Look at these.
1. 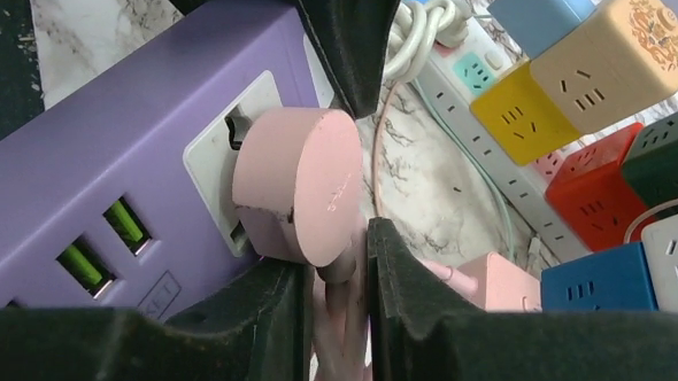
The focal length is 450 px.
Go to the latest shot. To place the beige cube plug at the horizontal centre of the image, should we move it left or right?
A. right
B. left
B
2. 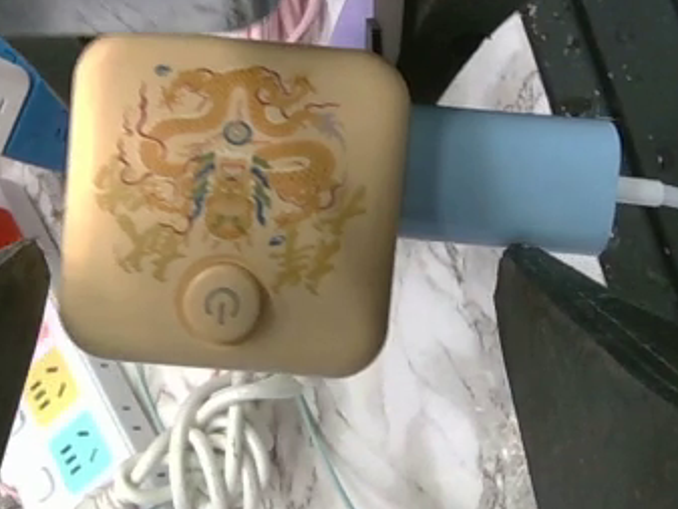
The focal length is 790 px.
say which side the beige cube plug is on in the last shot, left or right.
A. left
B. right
A
